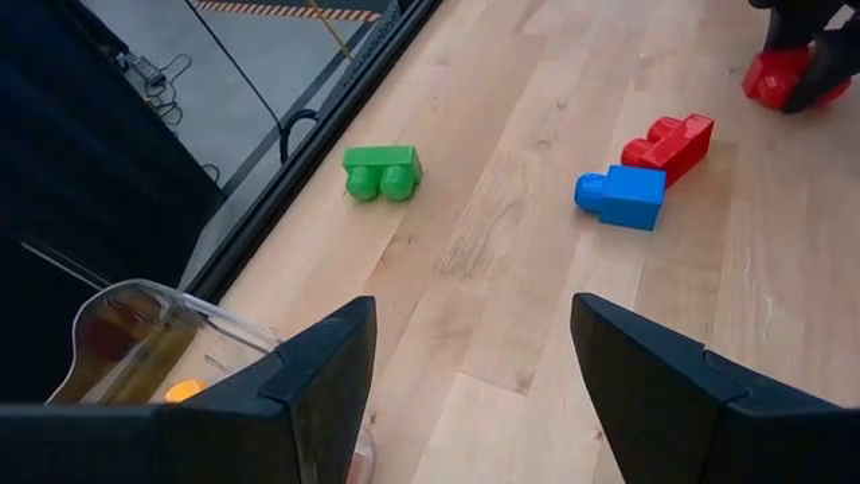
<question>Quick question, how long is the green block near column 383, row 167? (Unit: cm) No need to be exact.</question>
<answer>around 6 cm</answer>
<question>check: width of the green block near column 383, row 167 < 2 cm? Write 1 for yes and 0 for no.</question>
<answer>0</answer>
